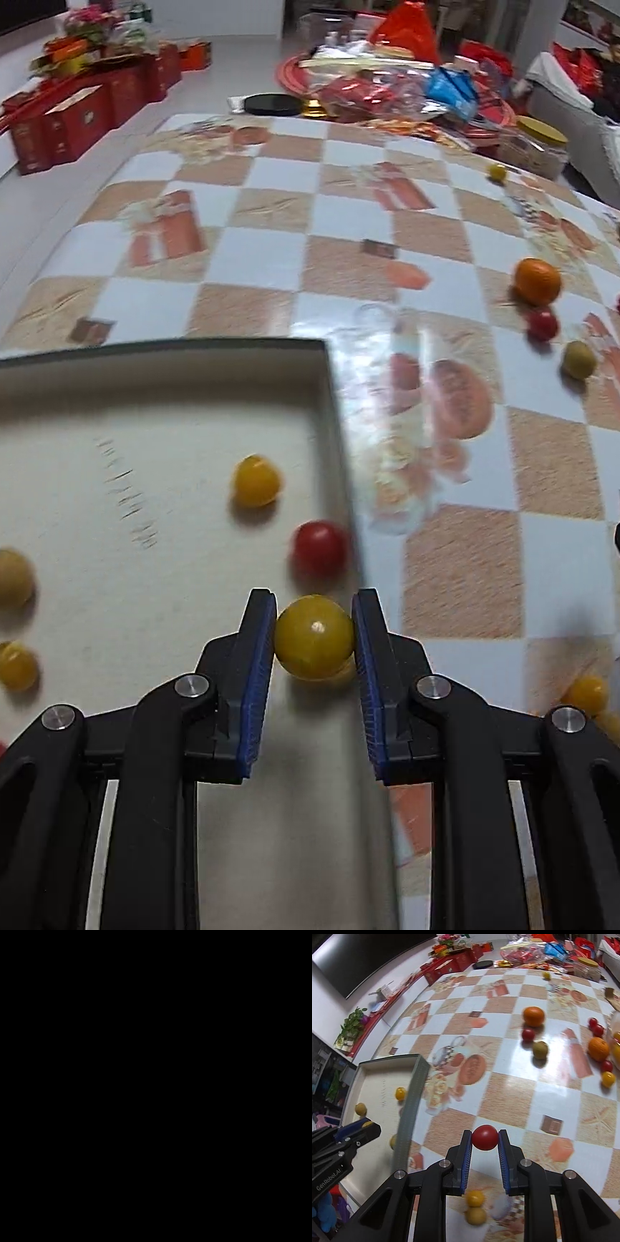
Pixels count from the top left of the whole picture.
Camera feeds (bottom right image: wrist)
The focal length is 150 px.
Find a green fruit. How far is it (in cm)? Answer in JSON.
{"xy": [540, 1049], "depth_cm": 18.2}
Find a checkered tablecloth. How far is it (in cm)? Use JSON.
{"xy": [511, 1089], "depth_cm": 19.3}
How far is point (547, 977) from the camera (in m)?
0.267
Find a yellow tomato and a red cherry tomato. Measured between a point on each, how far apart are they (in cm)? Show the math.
Yellow tomato: at (474, 1198), depth: about 13.8 cm
Red cherry tomato: at (485, 1137), depth: about 11.2 cm
Difference across the image: about 8.2 cm
Depth difference = 13.8 - 11.2 = 2.6 cm
Total distance = sqrt(difference across the image^2 + depth difference^2) = sqrt(8.2^2 + 2.6^2) = 8.6 cm
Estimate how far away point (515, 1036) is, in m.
0.223
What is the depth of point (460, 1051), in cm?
23.8
